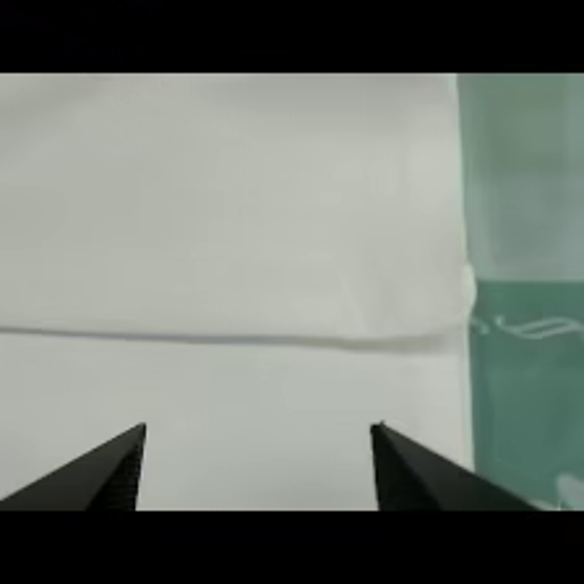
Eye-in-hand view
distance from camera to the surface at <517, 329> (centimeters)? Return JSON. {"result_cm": 24.6}
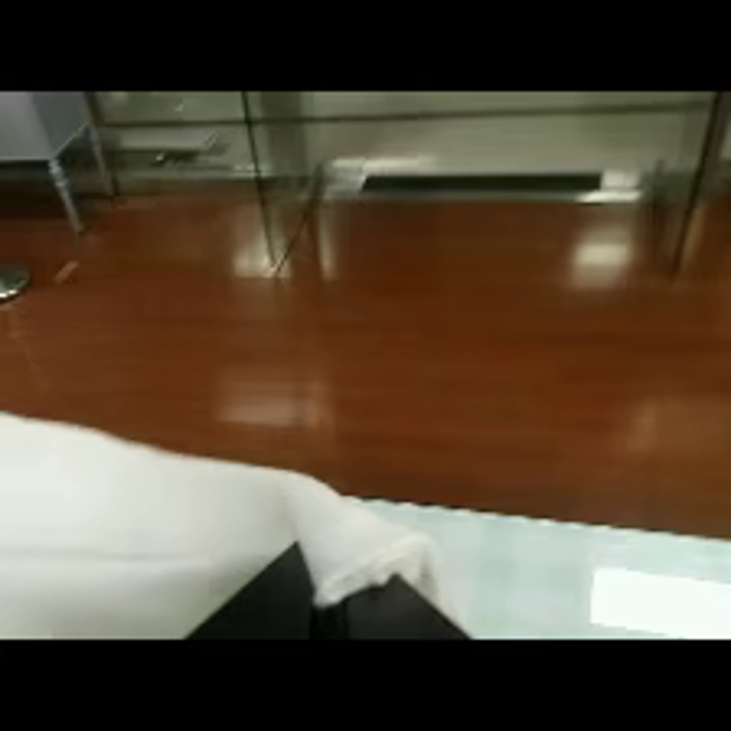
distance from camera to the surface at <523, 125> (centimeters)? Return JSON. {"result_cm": 311.4}
